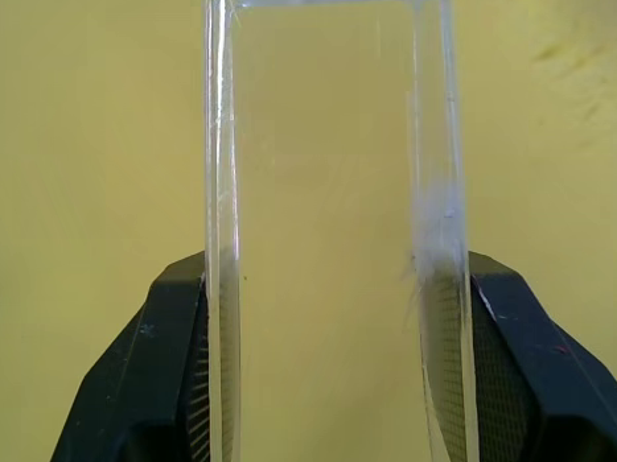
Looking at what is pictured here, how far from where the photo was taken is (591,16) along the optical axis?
8.00 inches

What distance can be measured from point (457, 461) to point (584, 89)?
163 millimetres

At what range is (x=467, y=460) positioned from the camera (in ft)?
0.26

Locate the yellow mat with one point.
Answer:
(11, 99)

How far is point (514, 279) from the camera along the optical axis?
0.08m

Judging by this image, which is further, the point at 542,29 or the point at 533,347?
the point at 542,29

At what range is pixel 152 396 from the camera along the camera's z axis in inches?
2.39

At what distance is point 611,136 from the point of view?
0.630ft

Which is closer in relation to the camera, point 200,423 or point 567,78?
point 200,423

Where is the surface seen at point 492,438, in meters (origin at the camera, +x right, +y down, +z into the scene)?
(0.024, 0.028, 0.072)

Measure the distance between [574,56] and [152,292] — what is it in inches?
7.41

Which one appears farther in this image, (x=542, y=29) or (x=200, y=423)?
(x=542, y=29)

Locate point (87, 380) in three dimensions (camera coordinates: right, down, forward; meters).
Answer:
(-0.027, 0.018, 0.063)

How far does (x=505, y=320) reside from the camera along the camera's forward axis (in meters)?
0.07

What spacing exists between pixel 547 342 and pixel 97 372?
0.06 meters

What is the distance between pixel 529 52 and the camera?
195 mm

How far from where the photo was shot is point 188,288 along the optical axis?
7.5 cm

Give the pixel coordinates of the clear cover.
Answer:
(328, 219)
